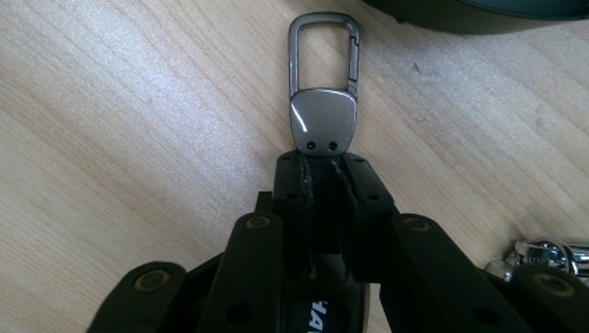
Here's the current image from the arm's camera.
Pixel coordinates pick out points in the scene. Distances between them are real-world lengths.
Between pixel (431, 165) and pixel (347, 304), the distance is 6 centimeters.
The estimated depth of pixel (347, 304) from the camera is 9 centimeters.
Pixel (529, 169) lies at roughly 11 centimeters from the camera.
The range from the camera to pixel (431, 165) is 11 centimeters.
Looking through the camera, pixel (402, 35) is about 9 centimeters away.
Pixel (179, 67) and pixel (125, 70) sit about 2 centimeters from each other.
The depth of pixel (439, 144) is 10 centimeters.
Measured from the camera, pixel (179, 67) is 10 centimeters away.
